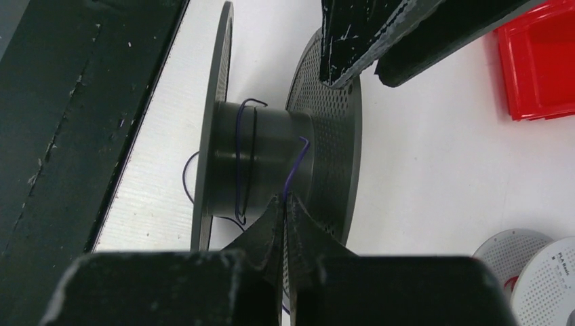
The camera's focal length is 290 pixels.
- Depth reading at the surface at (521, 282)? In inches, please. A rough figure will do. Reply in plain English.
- Approximately 11 inches.
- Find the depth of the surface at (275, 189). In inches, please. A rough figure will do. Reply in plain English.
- About 7 inches.
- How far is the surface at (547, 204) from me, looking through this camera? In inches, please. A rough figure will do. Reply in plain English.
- Roughly 15 inches.
